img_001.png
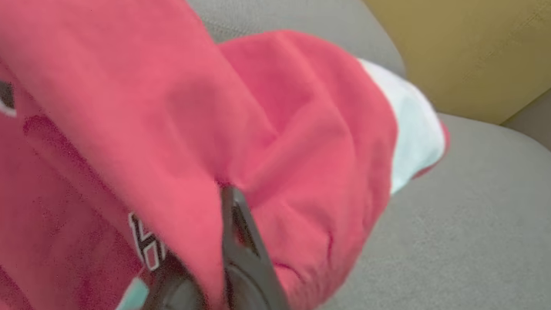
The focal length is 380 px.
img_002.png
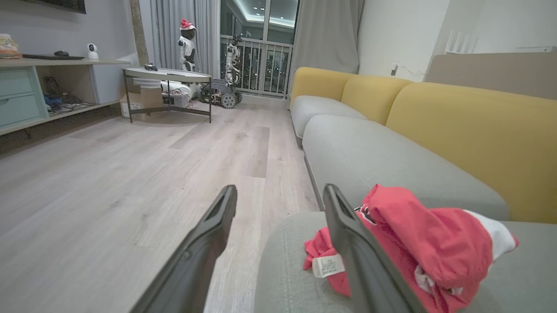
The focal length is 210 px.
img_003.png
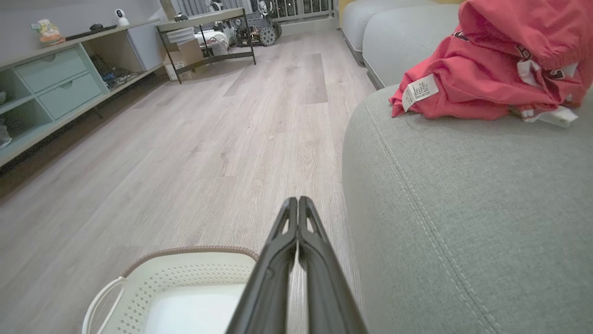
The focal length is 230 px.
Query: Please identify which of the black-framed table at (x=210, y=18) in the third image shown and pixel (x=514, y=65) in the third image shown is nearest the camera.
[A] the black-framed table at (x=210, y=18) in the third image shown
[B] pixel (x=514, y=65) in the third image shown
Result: B
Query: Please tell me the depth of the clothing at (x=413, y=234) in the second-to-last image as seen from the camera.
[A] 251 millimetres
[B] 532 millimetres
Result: A
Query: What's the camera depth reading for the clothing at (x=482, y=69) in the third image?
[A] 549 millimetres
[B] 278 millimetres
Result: B
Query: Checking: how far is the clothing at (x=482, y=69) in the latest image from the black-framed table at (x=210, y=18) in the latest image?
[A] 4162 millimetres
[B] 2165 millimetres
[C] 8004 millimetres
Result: B
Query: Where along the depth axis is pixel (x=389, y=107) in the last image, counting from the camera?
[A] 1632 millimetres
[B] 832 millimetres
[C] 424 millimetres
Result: C
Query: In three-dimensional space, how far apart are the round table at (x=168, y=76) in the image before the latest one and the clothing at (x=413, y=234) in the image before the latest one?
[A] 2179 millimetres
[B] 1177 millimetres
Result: A
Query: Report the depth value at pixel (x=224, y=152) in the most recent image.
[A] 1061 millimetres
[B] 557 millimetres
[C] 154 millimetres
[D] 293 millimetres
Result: A
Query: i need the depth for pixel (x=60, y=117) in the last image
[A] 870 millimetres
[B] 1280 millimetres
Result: B
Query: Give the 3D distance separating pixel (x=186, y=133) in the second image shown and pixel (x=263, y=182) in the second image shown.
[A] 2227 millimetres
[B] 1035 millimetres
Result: B
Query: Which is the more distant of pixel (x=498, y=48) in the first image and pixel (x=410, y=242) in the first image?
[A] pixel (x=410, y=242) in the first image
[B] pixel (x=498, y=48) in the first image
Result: B
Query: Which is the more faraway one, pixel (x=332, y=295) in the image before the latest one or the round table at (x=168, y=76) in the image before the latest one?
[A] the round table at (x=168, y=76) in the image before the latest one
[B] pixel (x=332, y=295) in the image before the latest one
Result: A
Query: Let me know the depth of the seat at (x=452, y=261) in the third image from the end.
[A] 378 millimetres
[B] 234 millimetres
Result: A
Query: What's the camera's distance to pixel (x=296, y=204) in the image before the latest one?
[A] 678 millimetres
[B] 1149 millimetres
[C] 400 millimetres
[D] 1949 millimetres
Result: B
